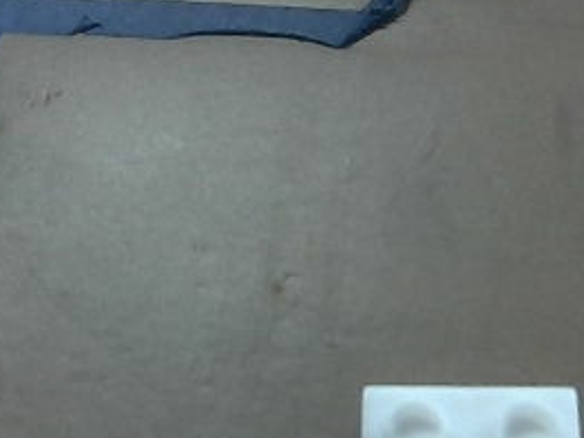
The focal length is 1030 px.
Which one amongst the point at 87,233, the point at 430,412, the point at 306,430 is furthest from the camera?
the point at 87,233

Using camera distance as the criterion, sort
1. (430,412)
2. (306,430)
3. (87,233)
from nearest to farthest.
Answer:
(430,412)
(306,430)
(87,233)

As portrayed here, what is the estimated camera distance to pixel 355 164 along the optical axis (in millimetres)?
195

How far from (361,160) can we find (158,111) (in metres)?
0.042

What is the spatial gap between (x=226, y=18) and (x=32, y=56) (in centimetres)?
4.0

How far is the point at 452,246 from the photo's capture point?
0.186 m

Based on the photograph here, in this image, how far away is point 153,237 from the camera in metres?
0.193

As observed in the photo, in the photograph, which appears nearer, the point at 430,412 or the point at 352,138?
the point at 430,412

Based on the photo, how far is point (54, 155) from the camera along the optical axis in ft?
0.667

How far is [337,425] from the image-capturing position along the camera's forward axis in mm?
174

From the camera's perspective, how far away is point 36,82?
0.694 feet

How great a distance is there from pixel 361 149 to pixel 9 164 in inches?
2.66

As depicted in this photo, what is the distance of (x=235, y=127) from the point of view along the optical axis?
0.202 metres

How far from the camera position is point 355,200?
0.192 m

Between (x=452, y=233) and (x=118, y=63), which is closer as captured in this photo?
(x=452, y=233)

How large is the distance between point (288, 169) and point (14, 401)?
6.3 cm

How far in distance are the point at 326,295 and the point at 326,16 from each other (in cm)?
6.1

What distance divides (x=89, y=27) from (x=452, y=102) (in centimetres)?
7.7

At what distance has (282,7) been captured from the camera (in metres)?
0.213

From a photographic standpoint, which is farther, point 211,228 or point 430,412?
point 211,228

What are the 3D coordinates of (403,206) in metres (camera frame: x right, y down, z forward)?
(0.021, -0.002, 0.190)

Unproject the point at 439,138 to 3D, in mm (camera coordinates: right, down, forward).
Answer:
(28, -16, 196)

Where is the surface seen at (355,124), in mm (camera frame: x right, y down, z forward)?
(12, -18, 199)
